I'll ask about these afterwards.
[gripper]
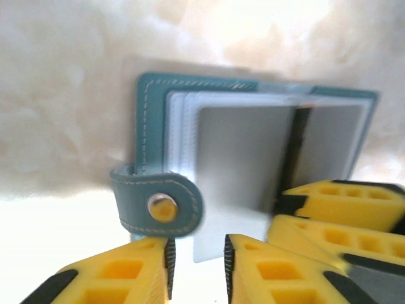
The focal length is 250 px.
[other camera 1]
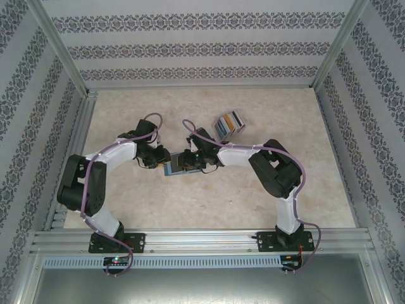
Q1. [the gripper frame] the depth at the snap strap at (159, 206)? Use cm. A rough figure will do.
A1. 8 cm.

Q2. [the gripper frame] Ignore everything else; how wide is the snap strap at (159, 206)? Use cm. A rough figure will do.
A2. 2 cm.

